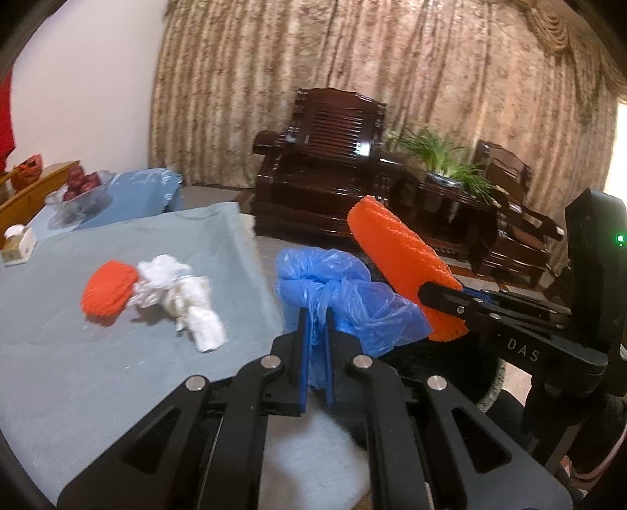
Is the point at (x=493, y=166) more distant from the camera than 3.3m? no
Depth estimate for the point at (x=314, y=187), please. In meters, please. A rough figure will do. 1.3
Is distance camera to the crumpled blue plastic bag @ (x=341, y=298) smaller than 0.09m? no
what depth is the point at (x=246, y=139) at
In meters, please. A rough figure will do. 1.9
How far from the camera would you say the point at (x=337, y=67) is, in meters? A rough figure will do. 1.5
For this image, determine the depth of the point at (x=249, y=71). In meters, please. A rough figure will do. 1.6
